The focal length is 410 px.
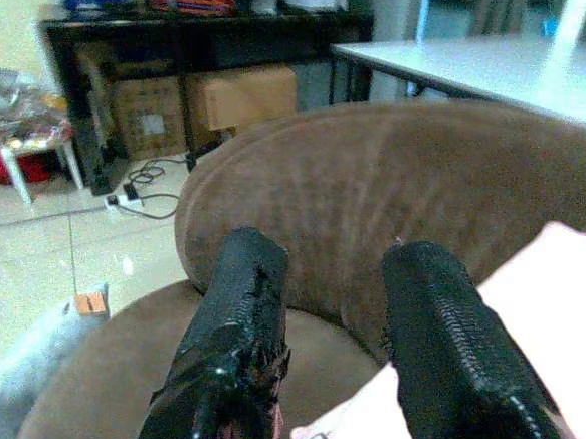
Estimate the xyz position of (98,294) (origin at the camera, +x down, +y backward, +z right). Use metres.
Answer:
(0.136, -0.755, -0.353)

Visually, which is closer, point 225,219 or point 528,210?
point 528,210

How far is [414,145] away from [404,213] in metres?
0.10

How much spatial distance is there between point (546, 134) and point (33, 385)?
2.498 ft

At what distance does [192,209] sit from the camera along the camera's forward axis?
2.142ft

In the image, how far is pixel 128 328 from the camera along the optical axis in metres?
0.65

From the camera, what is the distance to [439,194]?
1.664ft

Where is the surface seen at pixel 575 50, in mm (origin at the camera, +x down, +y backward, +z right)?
(-416, -988, 696)

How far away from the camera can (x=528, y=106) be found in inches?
22.02

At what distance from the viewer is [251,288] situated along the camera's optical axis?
0.237 feet

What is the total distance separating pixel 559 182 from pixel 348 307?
33.0 cm

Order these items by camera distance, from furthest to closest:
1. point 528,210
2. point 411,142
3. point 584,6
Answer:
point 584,6
point 411,142
point 528,210

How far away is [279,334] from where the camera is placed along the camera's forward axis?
0.07 meters

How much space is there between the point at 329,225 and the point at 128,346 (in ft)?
1.12

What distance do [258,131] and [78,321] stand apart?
441mm

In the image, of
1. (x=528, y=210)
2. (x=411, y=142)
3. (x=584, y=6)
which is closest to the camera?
(x=528, y=210)

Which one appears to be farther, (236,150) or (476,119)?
(236,150)

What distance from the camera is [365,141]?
59.1cm

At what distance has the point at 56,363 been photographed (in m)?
0.65

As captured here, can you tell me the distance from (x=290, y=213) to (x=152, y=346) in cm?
27.9

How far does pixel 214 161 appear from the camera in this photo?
660mm

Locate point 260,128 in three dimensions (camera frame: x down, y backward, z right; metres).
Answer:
(-0.149, -0.668, -0.052)

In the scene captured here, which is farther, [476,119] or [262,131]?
[262,131]
